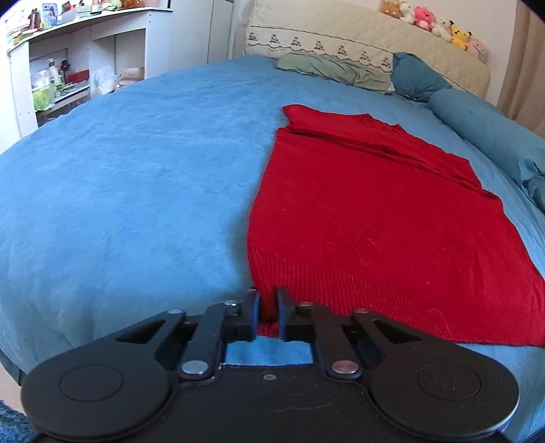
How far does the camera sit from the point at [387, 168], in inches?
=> approx. 13 inches
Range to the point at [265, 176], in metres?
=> approx. 0.26 metres
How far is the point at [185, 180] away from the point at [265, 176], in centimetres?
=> approx. 8 centimetres
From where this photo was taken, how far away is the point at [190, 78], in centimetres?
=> approx. 64 centimetres
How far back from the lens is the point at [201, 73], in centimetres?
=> approx. 73 centimetres
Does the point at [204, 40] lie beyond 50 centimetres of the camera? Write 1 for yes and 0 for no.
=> 1
